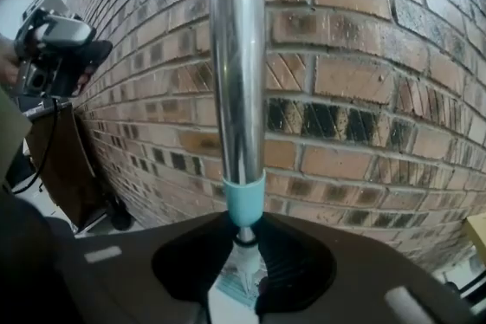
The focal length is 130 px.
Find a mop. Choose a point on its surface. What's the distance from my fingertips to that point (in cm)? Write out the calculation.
Where the fingertips would meet: pixel (239, 210), depth ≈ 10.7 cm
Mop: pixel (236, 62), depth ≈ 5.8 cm
Forward = object depth - fingertip depth = 5.8 - 10.7 = -4.9 cm
Right of the fingertips ≈ 0.2 cm
Down from the fingertips ≈ -9.6 cm
Distance = √(forward² + right² + down²) = √((-4.9)² + 0.2² + (-9.6)²) = 10.8 cm
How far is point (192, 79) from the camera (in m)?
0.202
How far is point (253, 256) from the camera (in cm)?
10.3
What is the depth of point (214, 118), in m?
0.219
